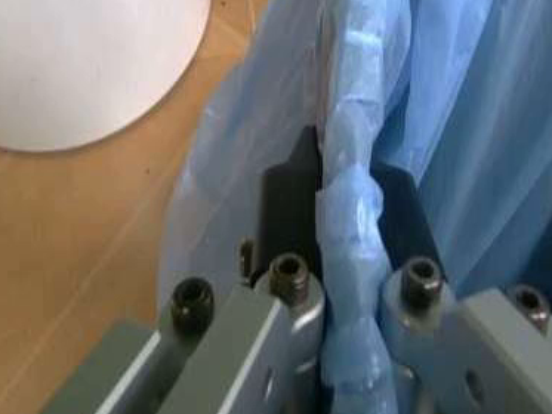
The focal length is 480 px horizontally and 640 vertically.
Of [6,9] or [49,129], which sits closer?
[6,9]

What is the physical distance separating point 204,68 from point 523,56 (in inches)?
16.40

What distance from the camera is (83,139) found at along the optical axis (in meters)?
0.503

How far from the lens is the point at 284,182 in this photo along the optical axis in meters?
0.113

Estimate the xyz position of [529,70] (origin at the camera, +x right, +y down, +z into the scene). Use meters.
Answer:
(0.102, -0.041, 0.187)

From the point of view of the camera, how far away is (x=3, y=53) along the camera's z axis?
15.79 inches

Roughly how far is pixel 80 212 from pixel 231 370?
46.0cm

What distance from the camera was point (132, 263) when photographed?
47.9 centimetres

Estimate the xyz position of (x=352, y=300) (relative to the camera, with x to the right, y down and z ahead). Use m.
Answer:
(0.015, 0.013, 0.094)

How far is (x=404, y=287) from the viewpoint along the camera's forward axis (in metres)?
0.091

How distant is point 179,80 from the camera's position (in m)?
0.545

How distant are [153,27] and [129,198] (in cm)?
13.5

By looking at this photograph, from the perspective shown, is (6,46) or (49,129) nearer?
(6,46)

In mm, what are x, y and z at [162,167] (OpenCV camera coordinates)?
(-120, -32, 512)

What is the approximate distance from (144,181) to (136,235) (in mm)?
46

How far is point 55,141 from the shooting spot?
497 millimetres

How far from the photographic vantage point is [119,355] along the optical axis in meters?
0.082

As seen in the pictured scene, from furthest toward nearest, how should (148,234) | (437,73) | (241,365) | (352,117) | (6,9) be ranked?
1. (148,234)
2. (6,9)
3. (437,73)
4. (352,117)
5. (241,365)

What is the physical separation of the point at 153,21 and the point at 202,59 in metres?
0.111

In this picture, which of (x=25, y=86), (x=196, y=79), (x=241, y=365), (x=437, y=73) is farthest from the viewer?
(x=196, y=79)

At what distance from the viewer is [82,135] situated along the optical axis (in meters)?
0.497
